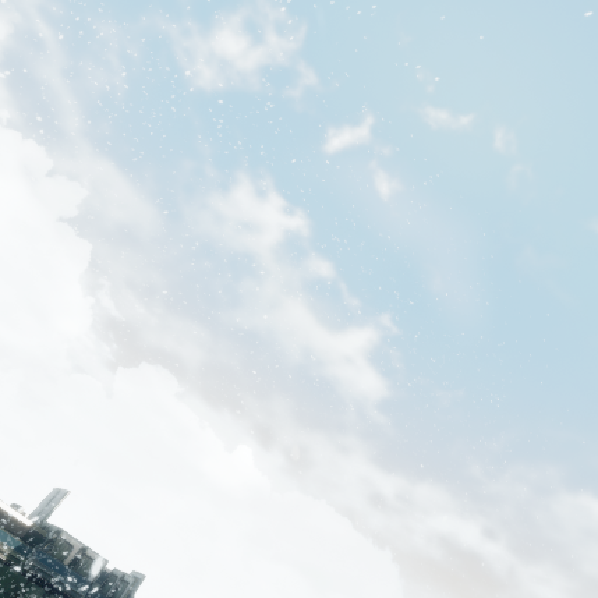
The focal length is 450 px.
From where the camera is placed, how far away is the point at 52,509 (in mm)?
31059

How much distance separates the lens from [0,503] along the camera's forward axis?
90.0 ft

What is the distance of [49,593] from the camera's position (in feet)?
82.8

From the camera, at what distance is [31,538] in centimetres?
2729

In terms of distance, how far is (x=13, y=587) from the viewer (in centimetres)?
2448

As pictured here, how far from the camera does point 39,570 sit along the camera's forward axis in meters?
24.9

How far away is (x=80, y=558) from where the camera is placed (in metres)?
28.0
